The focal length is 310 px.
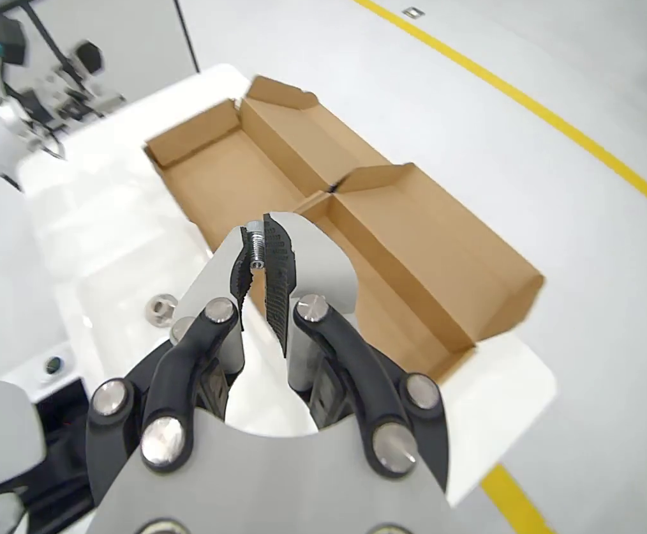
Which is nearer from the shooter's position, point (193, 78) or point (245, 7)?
point (193, 78)

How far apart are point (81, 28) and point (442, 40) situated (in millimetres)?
2077

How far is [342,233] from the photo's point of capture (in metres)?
0.57

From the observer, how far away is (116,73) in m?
0.75

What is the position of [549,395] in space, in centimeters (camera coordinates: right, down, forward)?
(33.0, 19.1, 49.1)

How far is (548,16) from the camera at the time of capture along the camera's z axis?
204.7 cm

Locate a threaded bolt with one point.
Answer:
(254, 247)

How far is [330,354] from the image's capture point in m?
0.08

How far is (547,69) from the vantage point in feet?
5.99

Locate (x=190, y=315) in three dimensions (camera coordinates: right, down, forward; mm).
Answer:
(-39, 15, 85)

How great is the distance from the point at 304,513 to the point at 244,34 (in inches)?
98.85

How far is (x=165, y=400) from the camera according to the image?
0.06 metres

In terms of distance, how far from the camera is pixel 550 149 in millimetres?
1591

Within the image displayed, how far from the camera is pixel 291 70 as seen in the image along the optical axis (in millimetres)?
1756

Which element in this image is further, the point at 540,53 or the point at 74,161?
the point at 540,53

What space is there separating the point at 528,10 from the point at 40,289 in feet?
11.16

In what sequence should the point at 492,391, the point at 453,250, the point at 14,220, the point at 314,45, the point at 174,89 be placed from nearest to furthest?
1. the point at 492,391
2. the point at 453,250
3. the point at 174,89
4. the point at 14,220
5. the point at 314,45

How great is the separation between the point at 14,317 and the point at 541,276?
5.544 ft
